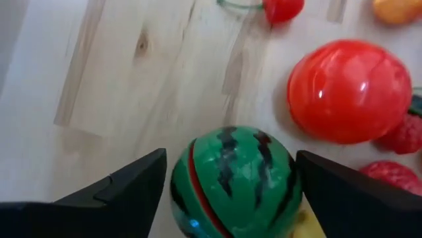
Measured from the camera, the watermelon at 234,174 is 84 mm away.
